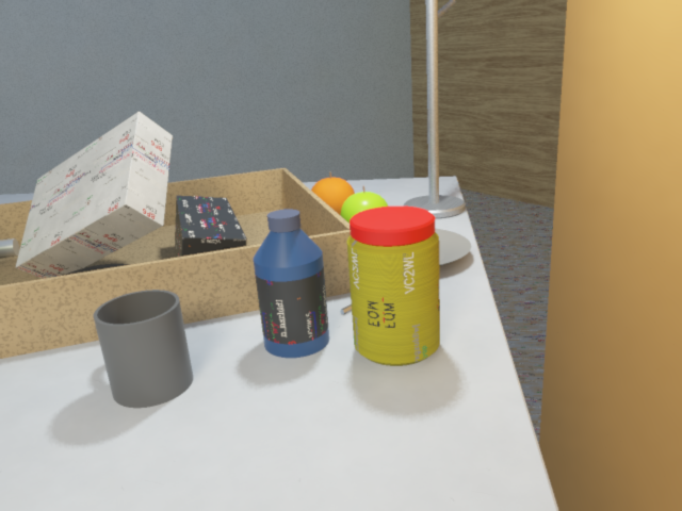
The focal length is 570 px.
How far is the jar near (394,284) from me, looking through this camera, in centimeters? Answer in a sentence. From where the picture was taken, the jar near (394,284) is about 48.3 centimetres away.
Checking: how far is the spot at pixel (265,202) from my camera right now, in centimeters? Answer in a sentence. Looking through the camera, the spot at pixel (265,202) is about 101.6 centimetres away.
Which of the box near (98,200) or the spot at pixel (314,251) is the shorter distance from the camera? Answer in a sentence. In this photo, of the box near (98,200) and the spot at pixel (314,251), the one closer to the camera is the spot at pixel (314,251).
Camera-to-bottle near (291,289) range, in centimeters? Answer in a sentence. The range from the camera to the bottle near (291,289) is 51.8 centimetres.
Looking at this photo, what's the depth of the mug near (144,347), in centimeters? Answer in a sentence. The estimated depth of the mug near (144,347) from the camera is 46.6 centimetres.
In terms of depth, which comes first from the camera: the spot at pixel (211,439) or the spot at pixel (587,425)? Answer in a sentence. Of the spot at pixel (211,439) and the spot at pixel (587,425), the one in front from the camera's view is the spot at pixel (211,439).
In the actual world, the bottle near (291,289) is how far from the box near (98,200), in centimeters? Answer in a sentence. The box near (98,200) lies at a distance from the bottle near (291,289) of about 29.8 centimetres.
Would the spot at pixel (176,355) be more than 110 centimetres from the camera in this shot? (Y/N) N
